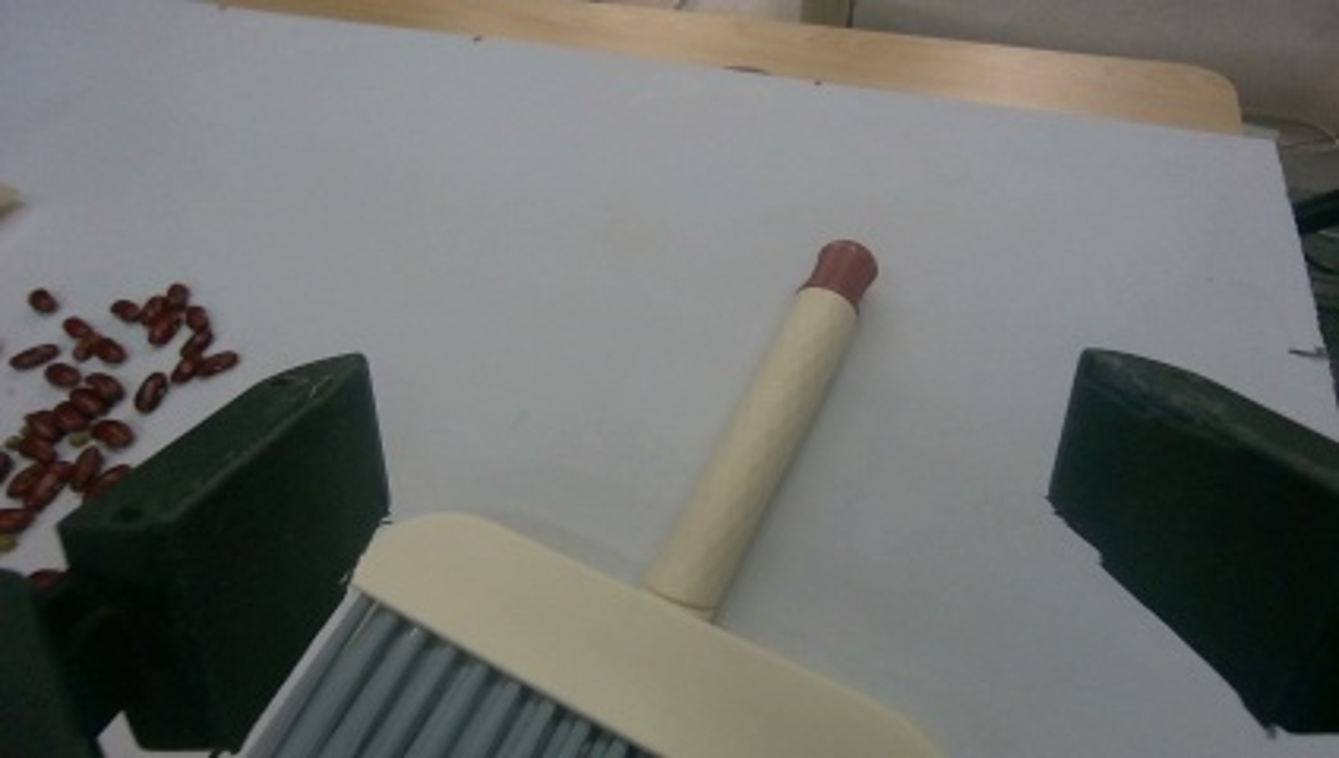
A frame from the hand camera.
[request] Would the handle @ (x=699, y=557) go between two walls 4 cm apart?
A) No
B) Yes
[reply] B) Yes
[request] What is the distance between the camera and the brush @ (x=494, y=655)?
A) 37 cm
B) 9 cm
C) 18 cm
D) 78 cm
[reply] C) 18 cm
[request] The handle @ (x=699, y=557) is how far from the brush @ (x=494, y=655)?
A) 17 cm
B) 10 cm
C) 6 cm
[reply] C) 6 cm
